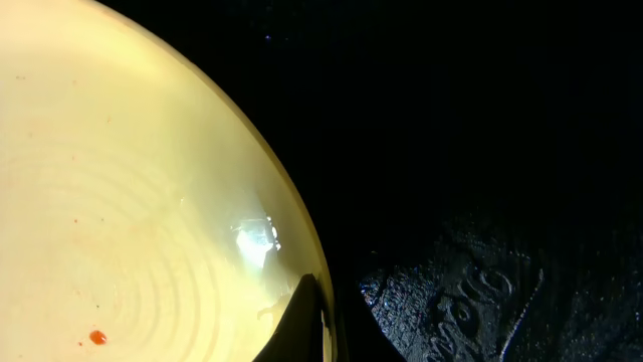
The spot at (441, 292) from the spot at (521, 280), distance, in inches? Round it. Somewhere around 1 inch.
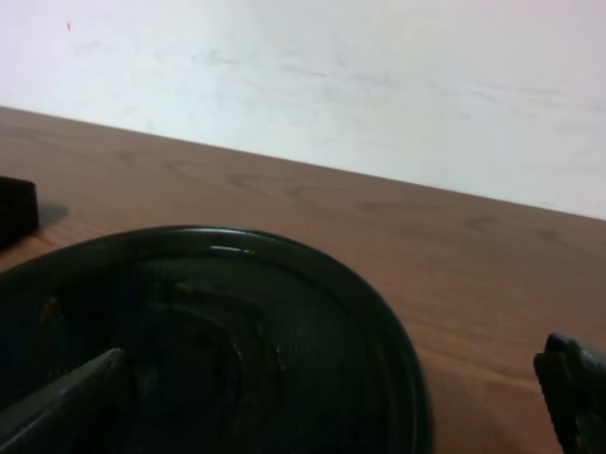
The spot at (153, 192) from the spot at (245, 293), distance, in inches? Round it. Somewhere around 10 inches.
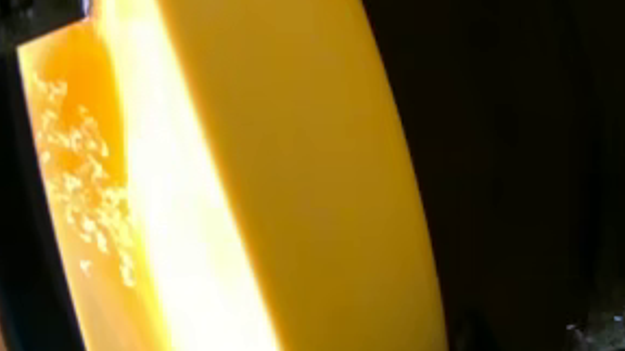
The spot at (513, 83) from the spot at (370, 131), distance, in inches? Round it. Somewhere around 2 inches.
